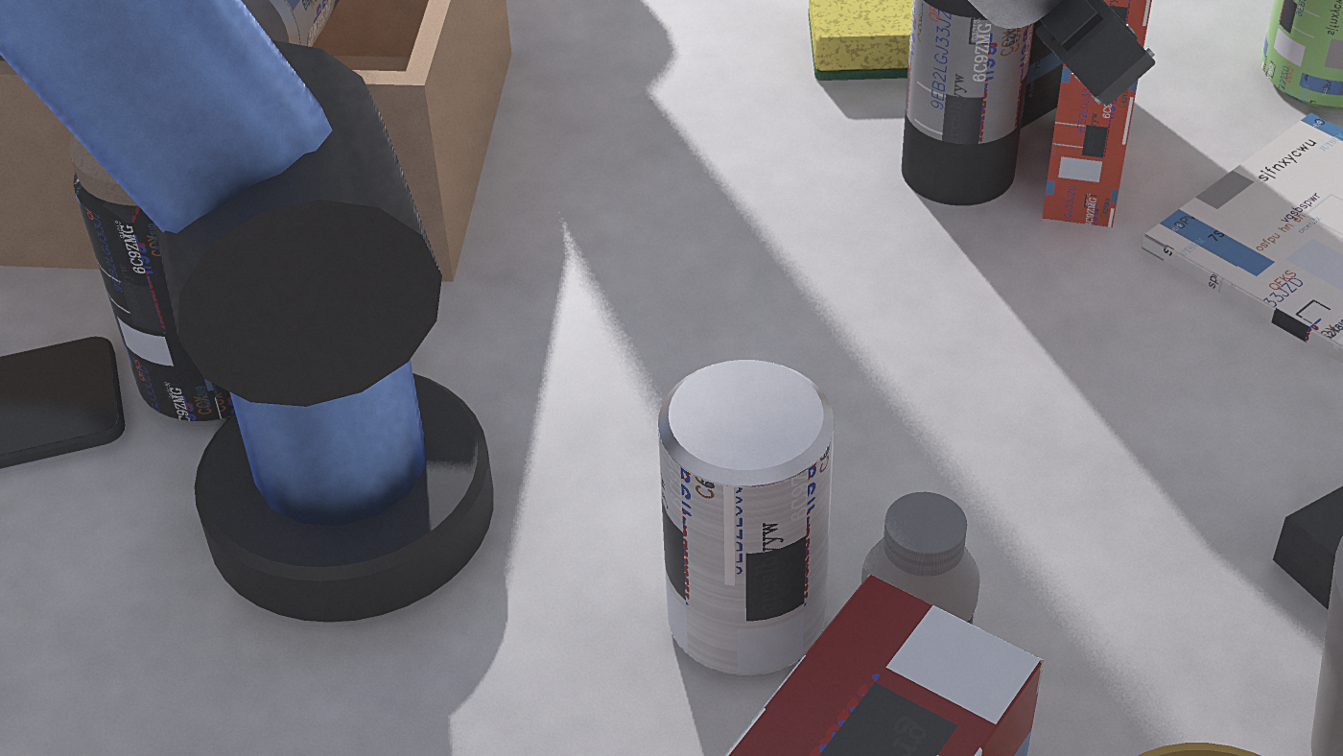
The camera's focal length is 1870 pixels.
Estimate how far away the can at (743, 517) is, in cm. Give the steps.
Actual span ~ 6.3 cm
Edges: (663, 517), (829, 517)
Span in the image = 829 - 663 = 166 px
Depth = focal length * actual span / span in the image = 1870 * 6.3 / 166 = 71.0 cm
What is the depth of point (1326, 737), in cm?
70.3
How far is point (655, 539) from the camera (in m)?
0.817
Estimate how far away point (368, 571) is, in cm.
76.7
